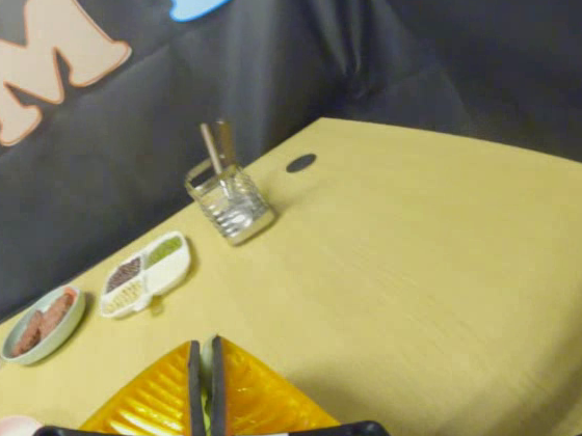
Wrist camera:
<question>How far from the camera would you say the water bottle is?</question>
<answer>I don't see a water bottle.</answer>
<question>Give me the difference in range between the point at 447,115 and the point at 95,71, the first being farther.</question>
<answer>The point at 447,115 is 26.6 cm farther back.</answer>
<question>Give a pixel on a white divided tray, and its distance along the optical axis in centimeters.</question>
<answer>147,273, 46.8 cm</answer>
<question>How far does the camera sit from the point at 390,147?</question>
<answer>Roughly 53.3 cm.</answer>
<question>So how far away from us is the pale wooden bench @ 421,290 in this picture?</question>
<answer>Estimated at 27.1 cm.</answer>
